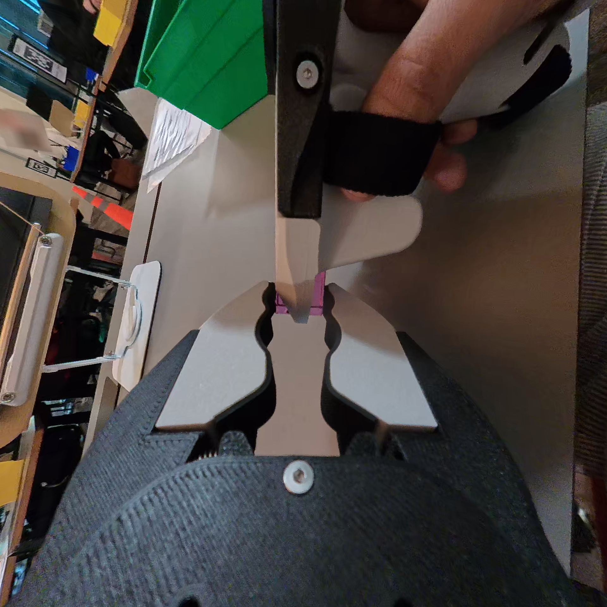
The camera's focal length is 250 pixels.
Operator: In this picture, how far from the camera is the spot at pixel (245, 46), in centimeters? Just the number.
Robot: 23.9
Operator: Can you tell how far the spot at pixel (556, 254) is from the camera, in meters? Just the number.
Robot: 0.111
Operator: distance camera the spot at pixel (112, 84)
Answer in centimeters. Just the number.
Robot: 200.0
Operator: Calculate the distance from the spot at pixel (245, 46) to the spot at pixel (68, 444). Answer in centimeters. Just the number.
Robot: 204.2
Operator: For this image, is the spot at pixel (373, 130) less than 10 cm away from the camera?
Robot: yes
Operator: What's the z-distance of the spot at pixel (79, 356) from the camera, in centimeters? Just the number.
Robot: 180.1
